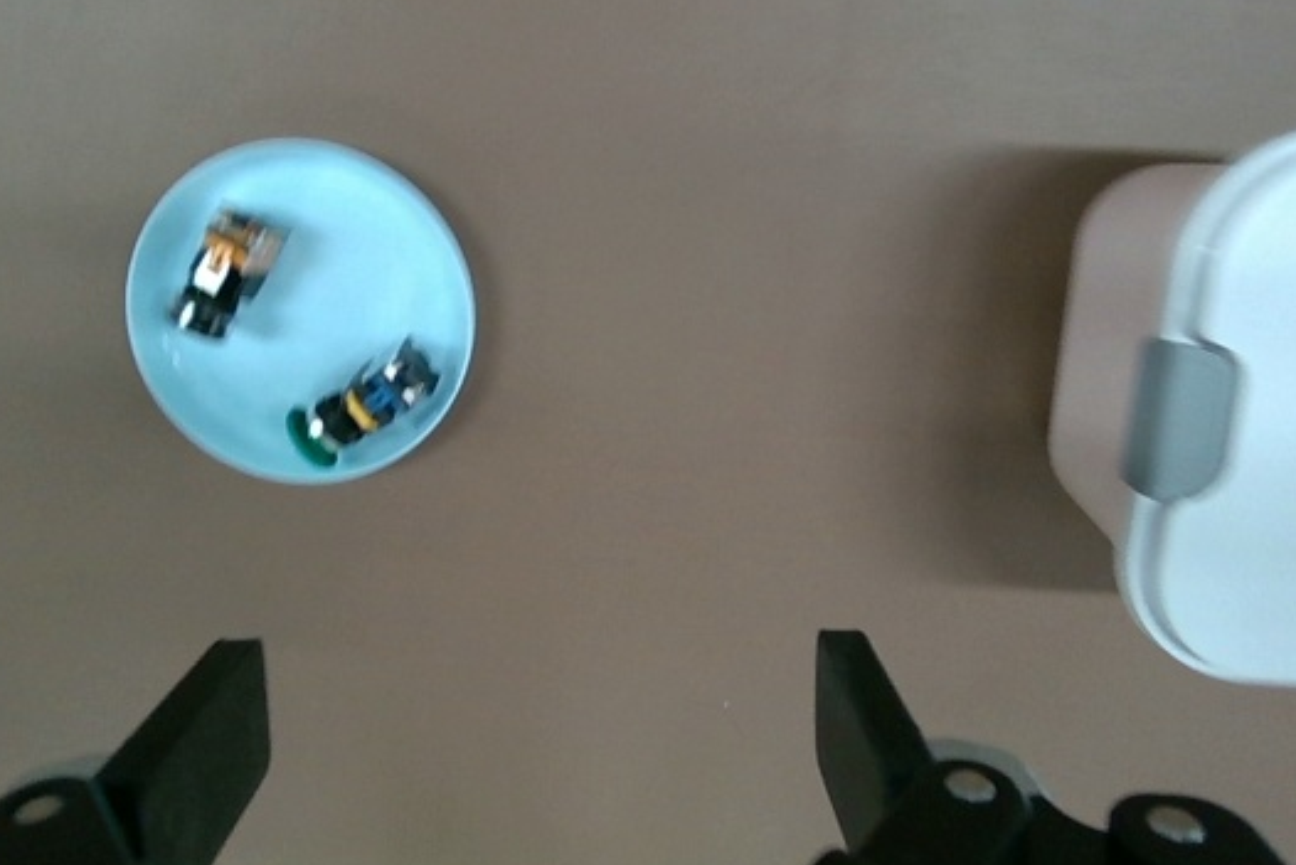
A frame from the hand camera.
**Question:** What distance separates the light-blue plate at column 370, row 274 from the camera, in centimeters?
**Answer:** 52.0 cm

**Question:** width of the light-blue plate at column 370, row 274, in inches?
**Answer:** 7.4 in

